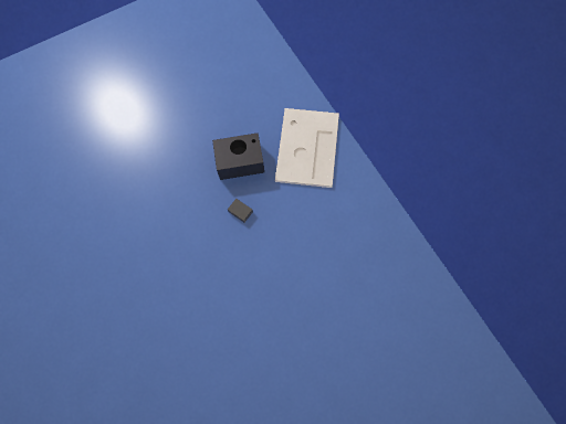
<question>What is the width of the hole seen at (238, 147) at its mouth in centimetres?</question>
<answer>3 centimetres</answer>
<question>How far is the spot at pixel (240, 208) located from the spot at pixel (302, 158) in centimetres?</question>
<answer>17 centimetres</answer>
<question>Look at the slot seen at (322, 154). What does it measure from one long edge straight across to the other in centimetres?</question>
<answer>3 centimetres</answer>
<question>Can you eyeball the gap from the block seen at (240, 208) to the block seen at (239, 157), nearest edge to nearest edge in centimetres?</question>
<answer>5 centimetres</answer>
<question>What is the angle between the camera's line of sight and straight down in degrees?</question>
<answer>20 degrees</answer>
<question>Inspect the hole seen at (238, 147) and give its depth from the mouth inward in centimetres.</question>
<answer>3 centimetres</answer>
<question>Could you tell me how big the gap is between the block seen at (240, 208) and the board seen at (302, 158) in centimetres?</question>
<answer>8 centimetres</answer>
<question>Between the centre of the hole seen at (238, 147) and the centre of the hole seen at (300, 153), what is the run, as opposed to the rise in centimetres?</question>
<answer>13 centimetres</answer>
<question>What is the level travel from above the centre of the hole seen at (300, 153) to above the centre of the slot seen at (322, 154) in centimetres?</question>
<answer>5 centimetres</answer>
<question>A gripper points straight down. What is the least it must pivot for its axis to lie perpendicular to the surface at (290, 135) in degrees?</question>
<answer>0 degrees</answer>
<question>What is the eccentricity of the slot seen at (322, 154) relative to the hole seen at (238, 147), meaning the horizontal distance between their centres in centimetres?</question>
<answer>17 centimetres</answer>
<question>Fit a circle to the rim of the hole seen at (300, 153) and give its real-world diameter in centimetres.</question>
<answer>3 centimetres</answer>
